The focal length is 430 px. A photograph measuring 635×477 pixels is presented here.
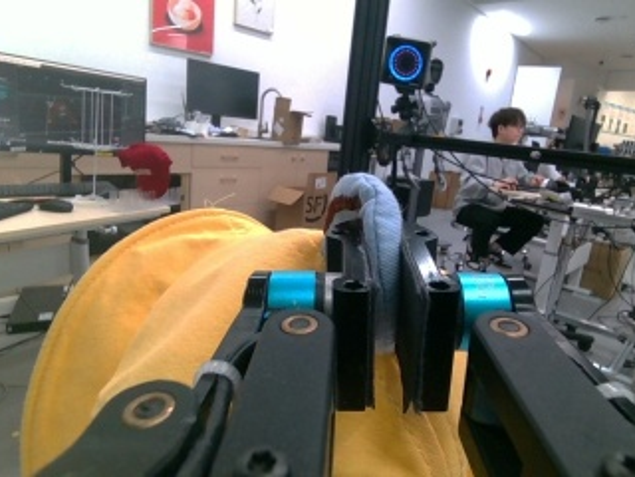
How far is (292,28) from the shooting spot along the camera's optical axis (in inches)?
144.66

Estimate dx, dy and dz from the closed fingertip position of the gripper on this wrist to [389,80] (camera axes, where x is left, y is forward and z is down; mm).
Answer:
(-195, 1113, -460)

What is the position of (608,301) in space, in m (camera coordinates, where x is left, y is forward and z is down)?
(-2.033, 2.903, 0.437)

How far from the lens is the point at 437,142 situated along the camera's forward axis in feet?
4.147

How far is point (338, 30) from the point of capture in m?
4.014

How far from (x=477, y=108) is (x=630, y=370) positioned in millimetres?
4453

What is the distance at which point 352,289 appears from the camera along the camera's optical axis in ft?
0.287

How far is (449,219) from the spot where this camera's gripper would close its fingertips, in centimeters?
486.3

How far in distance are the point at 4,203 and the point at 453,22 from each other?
5321 mm

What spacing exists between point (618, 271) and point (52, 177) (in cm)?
353.7

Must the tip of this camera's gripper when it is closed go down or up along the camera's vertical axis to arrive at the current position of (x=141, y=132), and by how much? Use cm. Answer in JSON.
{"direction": "up", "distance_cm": 44.4}

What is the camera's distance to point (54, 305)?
82.57 inches

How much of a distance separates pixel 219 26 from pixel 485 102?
391.8cm

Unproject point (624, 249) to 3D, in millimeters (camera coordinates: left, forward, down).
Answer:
(-2099, 2837, 74)

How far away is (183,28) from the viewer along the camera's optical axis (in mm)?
3093

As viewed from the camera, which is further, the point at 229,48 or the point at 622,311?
the point at 229,48

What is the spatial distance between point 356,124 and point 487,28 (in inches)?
203.38

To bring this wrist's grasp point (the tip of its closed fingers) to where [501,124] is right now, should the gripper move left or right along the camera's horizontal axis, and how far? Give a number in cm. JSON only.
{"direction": "right", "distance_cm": 118.4}

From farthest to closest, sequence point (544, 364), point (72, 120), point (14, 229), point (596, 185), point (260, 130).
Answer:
point (260, 130)
point (596, 185)
point (72, 120)
point (14, 229)
point (544, 364)

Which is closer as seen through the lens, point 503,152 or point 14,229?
point 503,152

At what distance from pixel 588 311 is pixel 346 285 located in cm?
320.2

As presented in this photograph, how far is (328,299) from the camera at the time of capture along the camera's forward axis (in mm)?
89

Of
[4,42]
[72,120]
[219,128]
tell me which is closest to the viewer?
[72,120]

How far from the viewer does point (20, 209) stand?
4.533 ft

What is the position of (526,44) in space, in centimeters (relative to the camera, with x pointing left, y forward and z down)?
(-280.3, 560.3, -258.9)

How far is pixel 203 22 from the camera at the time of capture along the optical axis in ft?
10.428

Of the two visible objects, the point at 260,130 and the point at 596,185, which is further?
the point at 260,130
